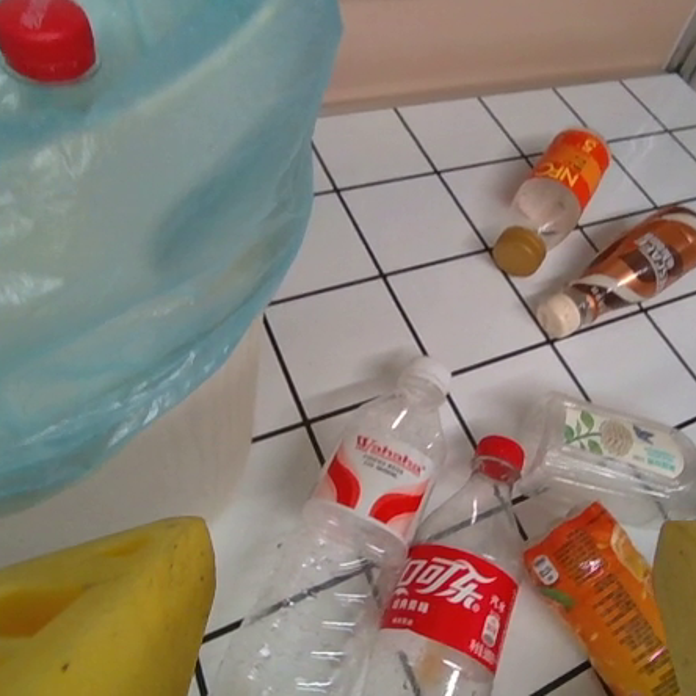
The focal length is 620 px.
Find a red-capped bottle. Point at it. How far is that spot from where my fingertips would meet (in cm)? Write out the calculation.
Where the fingertips would meet: at (434, 549), depth ≈ 9.4 cm
Red-capped bottle: at (444, 626), depth ≈ 29.4 cm
Forward = object depth - fingertip depth = 29.4 - 9.4 = 20.0 cm
Right of the fingertips ≈ 0.8 cm
Down from the fingertips ≈ 11.0 cm
Total distance = √(forward² + right² + down²) = √(20.0² + 0.8² + 11.0²) = 22.8 cm
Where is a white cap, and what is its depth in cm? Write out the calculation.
Location: (558, 312)
Edges: (549, 296), (568, 334)
Apparent size = √((568 - 549)² + (334 - 296)²) = 42 px
Physical size ≈ 3.2 cm
Distance from the camera = focal length · physical size / apparent size = 620 · 3.2 / 42 = 47.2 cm
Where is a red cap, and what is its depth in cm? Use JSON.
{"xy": [43, 30], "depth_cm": 20.6}
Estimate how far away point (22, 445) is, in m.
0.14
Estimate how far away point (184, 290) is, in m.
0.15
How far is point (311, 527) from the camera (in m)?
0.37
